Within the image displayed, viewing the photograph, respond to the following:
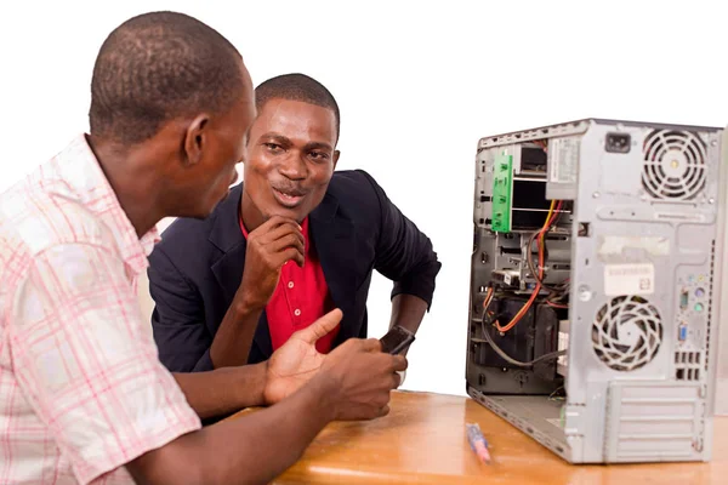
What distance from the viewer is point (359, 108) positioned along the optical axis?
3205 mm

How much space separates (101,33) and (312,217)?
5.79 feet

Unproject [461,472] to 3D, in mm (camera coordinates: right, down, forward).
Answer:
(146, 344, 1103)

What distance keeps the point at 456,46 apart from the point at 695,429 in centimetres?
225

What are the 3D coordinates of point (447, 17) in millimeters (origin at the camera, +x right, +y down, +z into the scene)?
(351, -950, 3113)

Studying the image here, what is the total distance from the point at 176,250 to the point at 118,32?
75 cm

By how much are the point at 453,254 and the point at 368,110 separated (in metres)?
0.73

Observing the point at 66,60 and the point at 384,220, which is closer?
the point at 384,220

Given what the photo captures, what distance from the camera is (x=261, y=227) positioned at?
165 centimetres

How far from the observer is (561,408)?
4.68 feet

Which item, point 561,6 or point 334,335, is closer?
point 334,335

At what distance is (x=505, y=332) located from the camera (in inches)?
60.5

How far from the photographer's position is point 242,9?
322 centimetres

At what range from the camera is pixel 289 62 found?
321cm

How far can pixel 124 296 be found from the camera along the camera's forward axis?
953 millimetres

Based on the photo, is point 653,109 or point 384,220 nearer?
point 384,220

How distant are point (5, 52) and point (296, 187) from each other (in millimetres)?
1981

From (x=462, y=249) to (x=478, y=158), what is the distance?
1657mm

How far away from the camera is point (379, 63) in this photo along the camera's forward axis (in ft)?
10.4

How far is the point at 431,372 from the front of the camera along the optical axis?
3.26m

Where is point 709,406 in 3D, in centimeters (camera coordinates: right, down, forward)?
(55, 26, 118)

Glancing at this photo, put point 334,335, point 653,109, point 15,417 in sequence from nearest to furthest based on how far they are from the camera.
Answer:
point 15,417 < point 334,335 < point 653,109

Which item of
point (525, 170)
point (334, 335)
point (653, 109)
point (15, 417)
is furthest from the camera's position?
point (653, 109)
